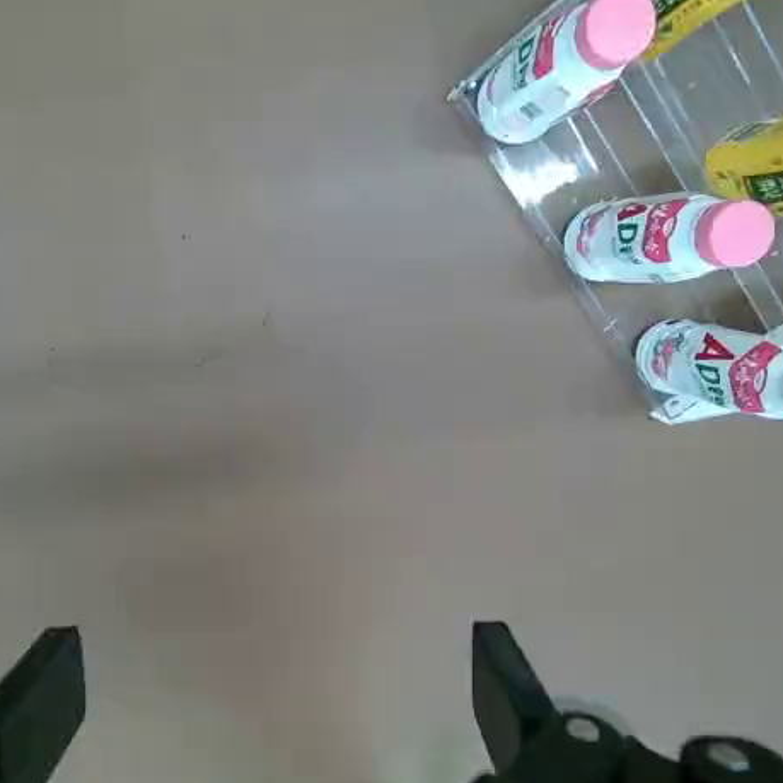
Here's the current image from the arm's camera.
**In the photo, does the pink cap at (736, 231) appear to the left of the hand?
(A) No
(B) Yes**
(A)

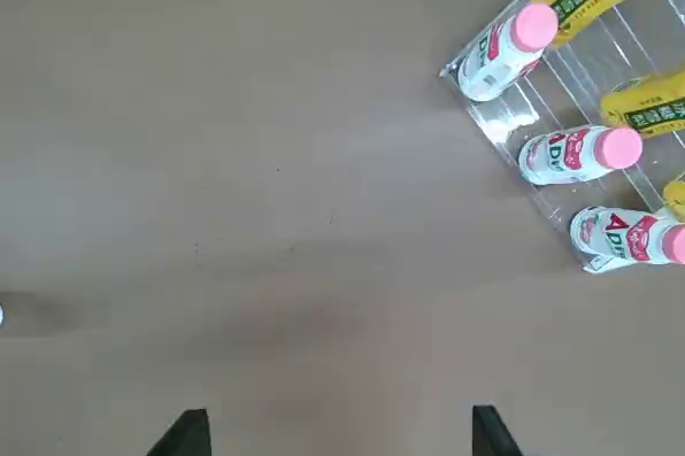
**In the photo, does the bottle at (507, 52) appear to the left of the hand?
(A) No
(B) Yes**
(A)

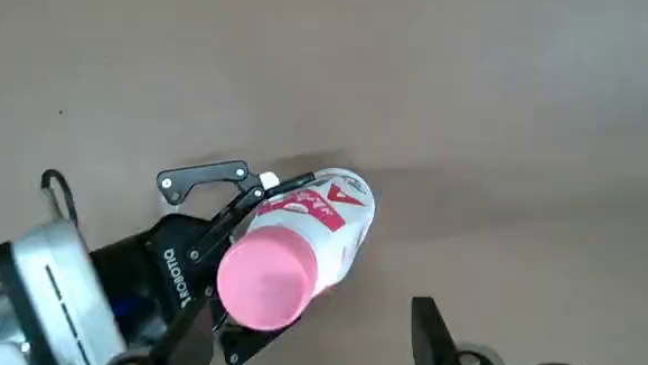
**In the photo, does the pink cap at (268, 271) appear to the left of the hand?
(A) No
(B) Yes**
(B)

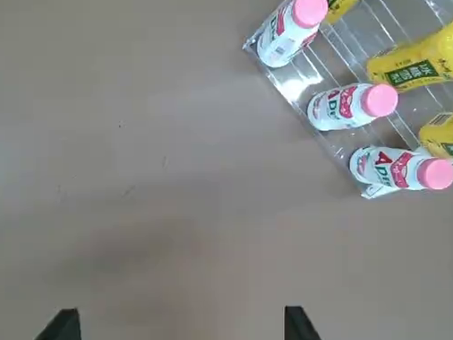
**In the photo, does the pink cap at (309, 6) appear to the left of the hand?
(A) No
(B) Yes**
(A)

